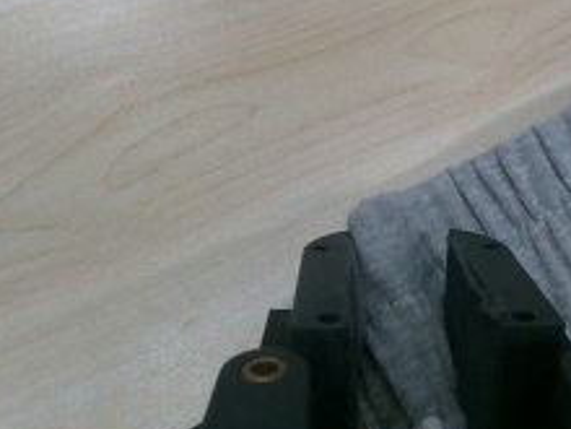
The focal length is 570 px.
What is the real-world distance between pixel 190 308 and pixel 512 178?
69 mm

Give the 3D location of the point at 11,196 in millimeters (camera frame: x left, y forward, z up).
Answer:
(56, 125, 4)

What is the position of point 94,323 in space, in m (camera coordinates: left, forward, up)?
(0.037, 0.115, -0.022)

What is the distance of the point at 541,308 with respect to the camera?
0.071 metres

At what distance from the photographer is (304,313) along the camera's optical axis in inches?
2.94

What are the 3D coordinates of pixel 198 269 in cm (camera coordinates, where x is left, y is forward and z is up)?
(1.7, 11.8, -1.1)

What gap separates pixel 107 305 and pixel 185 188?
2.9 centimetres

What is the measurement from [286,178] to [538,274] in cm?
5.7

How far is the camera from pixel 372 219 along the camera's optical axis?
3.93 inches

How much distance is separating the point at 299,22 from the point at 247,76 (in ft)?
0.066

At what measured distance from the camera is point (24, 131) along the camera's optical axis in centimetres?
13.1

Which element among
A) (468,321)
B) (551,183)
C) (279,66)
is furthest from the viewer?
(279,66)

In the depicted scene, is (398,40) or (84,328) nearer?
(84,328)

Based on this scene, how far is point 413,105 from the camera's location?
132 mm

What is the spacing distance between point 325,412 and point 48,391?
6.3 centimetres

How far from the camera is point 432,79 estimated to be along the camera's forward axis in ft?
0.442

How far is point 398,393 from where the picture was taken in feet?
0.289

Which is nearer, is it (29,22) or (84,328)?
(84,328)

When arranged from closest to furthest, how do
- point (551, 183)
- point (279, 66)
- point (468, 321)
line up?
point (468, 321) → point (551, 183) → point (279, 66)

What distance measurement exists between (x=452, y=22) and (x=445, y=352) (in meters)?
0.089

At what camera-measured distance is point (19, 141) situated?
13.0 centimetres

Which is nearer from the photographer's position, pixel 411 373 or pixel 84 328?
pixel 411 373

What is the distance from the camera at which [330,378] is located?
0.236ft
